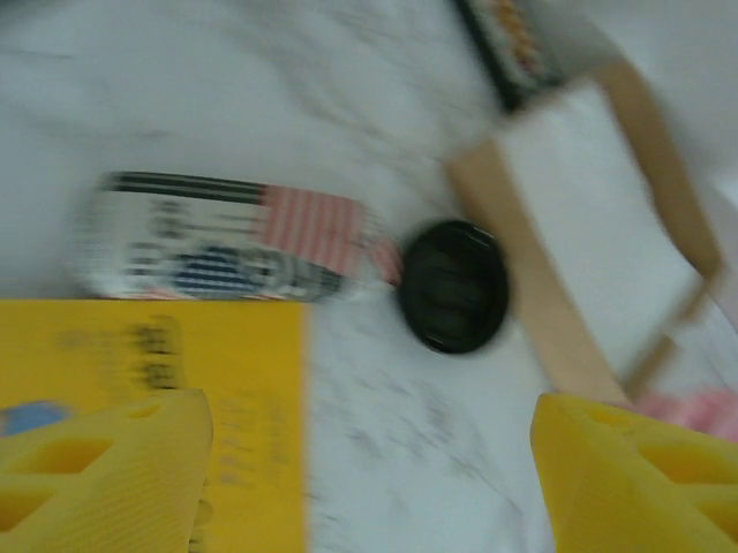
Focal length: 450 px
Would moving the striped packet @ (225, 236) a bit to the left, as the camera sees it, bring it sideways closer to the black round disc? Answer in JSON.
Answer: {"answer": "no"}
If the two objects switched spots, which would shift left in the camera's view, the black round disc or the striped packet @ (225, 236)? Answer in JSON.
Answer: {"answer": "the black round disc"}
